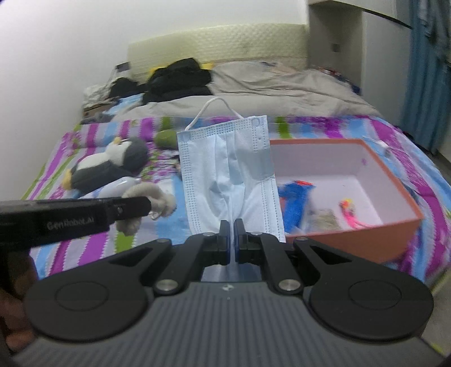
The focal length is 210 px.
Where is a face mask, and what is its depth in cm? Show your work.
Location: (226, 163)
Endpoints: (182, 179), (272, 166)
Apparent span = sqrt((272 - 182)^2 + (179 - 166)^2) = 91 px
Real span: about 8.6 cm
Depth = focal length * real span / apparent span = 210 * 8.6 / 91 = 19.8 cm
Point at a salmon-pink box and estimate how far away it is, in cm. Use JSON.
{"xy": [343, 168], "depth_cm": 53.0}
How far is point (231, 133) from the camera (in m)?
0.200
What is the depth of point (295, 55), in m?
1.788
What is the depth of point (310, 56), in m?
1.816
